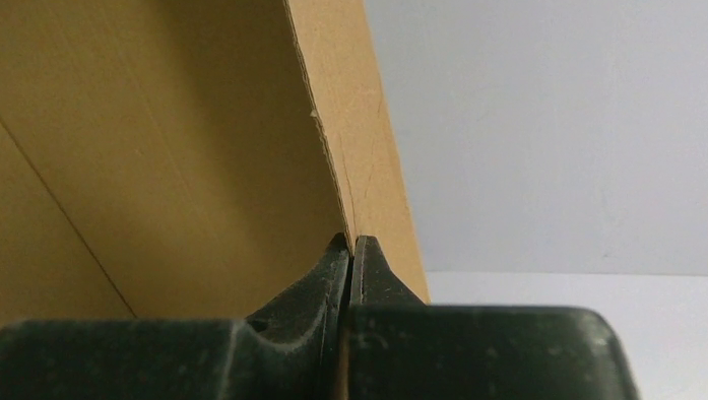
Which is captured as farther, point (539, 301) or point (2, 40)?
point (539, 301)

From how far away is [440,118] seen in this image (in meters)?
0.58

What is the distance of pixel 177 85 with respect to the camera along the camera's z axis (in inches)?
6.92

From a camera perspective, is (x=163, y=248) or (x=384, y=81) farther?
(x=384, y=81)

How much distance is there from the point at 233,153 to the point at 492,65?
1.392 ft

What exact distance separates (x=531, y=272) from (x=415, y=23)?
16.49 inches

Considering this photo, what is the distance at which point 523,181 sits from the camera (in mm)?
598

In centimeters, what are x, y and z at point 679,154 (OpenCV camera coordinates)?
(39.1, -5.4, 50.7)

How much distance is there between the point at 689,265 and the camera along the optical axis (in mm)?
586

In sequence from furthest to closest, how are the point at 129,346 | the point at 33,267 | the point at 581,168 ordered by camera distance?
1. the point at 581,168
2. the point at 33,267
3. the point at 129,346

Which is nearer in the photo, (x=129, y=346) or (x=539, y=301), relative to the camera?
(x=129, y=346)

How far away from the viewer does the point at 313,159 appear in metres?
0.18

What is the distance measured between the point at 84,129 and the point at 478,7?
433 mm

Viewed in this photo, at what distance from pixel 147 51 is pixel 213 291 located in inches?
4.68

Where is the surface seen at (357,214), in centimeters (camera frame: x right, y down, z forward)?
(0.1, 0.4, 13.0)

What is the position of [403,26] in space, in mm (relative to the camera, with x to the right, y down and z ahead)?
(61, -211, 528)

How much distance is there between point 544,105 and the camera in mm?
527

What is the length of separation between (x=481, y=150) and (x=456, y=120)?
0.184 ft

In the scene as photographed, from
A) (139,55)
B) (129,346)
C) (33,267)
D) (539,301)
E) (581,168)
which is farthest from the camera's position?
(539,301)

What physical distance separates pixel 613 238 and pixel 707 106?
0.689ft

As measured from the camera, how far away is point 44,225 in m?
0.21

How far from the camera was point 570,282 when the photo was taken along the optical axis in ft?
2.12

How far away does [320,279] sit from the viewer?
99mm
